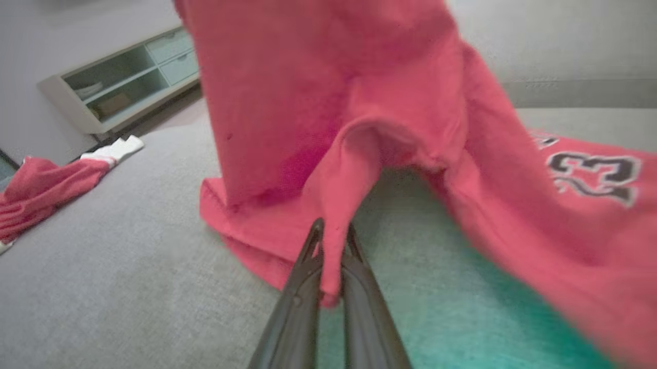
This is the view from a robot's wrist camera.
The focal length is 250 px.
- In this image, is the point at (x=139, y=31) over 100 centimetres away from the camera? Answer yes or no.
- Yes
- how far away is the point at (x=508, y=345) from the point at (x=139, y=31)
Roughly is fine. Reply in plain English.
- It comes to 267 centimetres.
- I'd like the distance from the camera to the point at (x=135, y=178). Roughly is fine. Reply in plain English.
- Roughly 28 centimetres.
- Please compute the straight-line distance between the point at (x=445, y=266) and the point at (x=564, y=105). Roughly is fine. Reply in plain English.
- My estimate is 34 centimetres.
- How far from the camera would you say the point at (x=217, y=321) is? Roughly is fine. Reply in plain English.
- Its depth is about 12 centimetres.
- Can you tell me which is farther away, the point at (x=508, y=345) or the point at (x=228, y=313)? Reply in plain English.
- The point at (x=228, y=313) is further.
